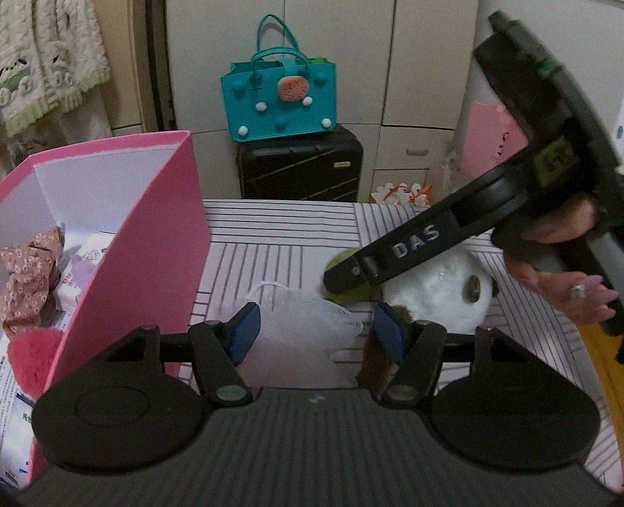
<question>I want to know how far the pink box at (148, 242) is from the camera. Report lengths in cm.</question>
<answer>13.5 centimeters</answer>
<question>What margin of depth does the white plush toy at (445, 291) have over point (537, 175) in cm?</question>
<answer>6.2 centimeters</answer>
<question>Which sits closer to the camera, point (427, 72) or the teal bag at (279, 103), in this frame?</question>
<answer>the teal bag at (279, 103)</answer>
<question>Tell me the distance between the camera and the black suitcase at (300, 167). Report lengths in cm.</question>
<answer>75.2 centimeters</answer>
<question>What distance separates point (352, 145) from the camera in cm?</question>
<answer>76.5 centimeters</answer>
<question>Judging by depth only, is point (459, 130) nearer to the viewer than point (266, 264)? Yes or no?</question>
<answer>no</answer>
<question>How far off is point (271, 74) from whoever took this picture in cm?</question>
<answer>61.4 centimeters</answer>
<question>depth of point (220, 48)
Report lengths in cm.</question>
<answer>67.2 centimeters</answer>
